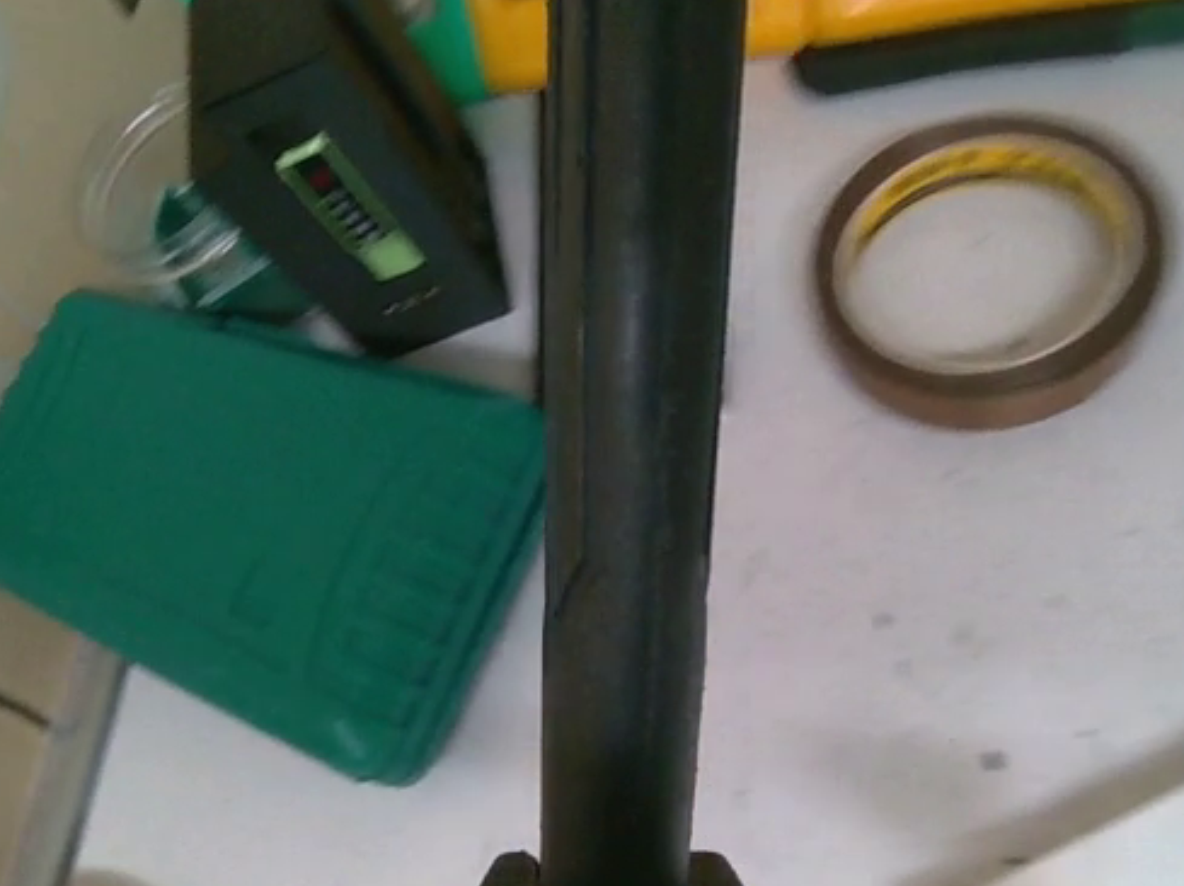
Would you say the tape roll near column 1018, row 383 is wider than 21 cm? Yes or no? No
